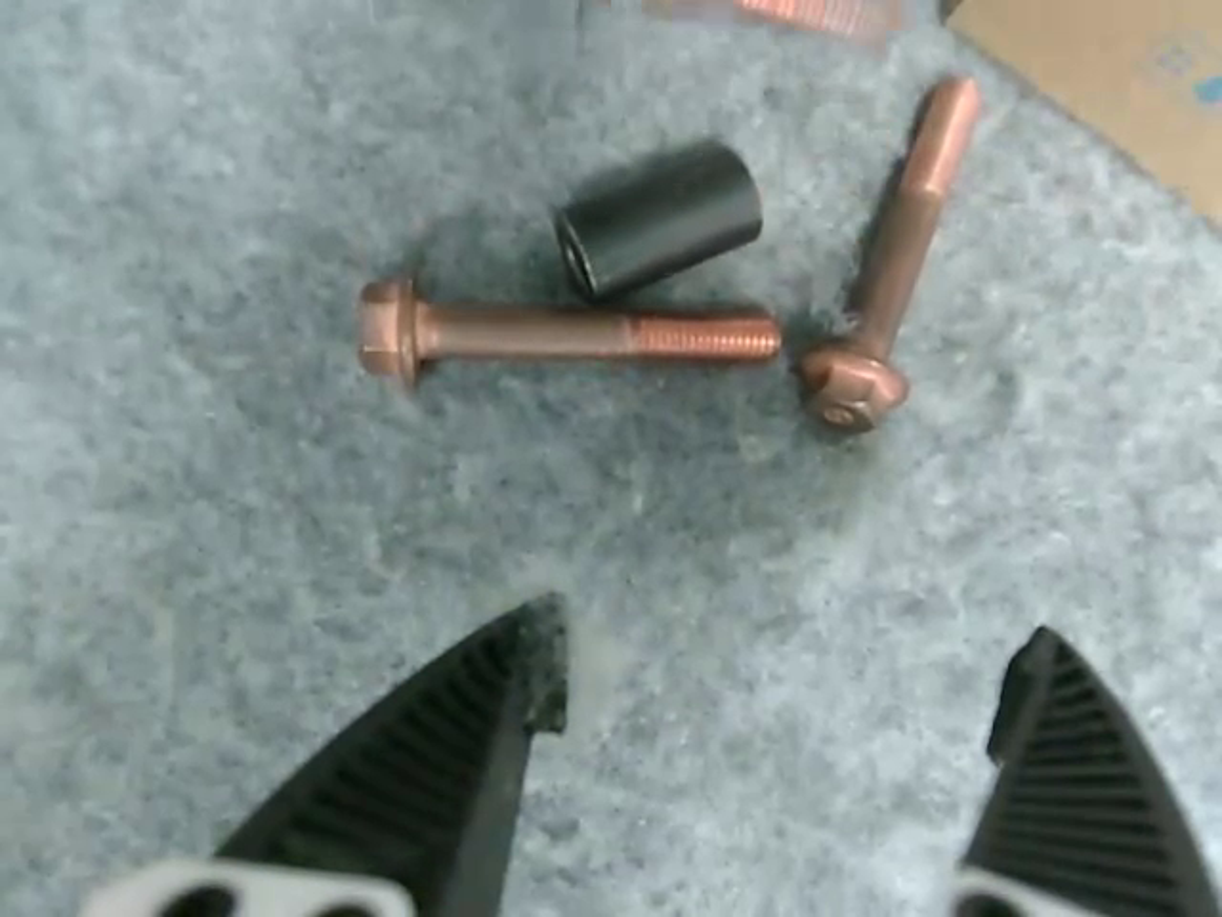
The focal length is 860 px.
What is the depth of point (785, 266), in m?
0.167
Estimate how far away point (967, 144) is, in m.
0.170
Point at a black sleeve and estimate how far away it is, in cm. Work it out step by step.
Location: (659, 214)
Opposite edges: (562, 255), (753, 178)
Apparent span = √((753 - 562)² + (255 - 178)²) = 206 px
Physical span ≈ 3.7 cm
Depth = focal length × physical span / apparent span = 860 × 3.7 / 206 = 15.4 cm
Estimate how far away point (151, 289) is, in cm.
15.2
